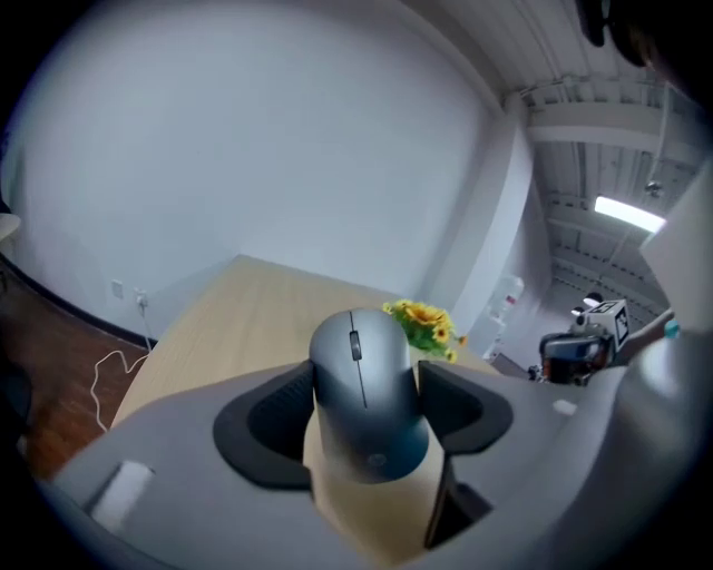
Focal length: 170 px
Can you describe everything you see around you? My gripper is holding a grey computer mouse between its two dark fingers, above a light wooden table. Some yellow flowers with green leaves are just behind the mouse, and a plain pale wall rises beyond the table. To the left there is a dark reddish-brown floor with a white cord plugged into a wall outlet, and to the right a ceiling with a bright light and some equipment can be seen.
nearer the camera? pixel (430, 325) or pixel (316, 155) pixel (430, 325)
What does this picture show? It shows a wide-angle view from my wrist of a gripper holding a computer mouse over a light wooden table in a room with pale walls.
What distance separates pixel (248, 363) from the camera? 241 millimetres
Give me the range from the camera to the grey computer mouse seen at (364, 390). 93 millimetres
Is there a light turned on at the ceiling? Yes, a bright white light is on at the ceiling on the right.
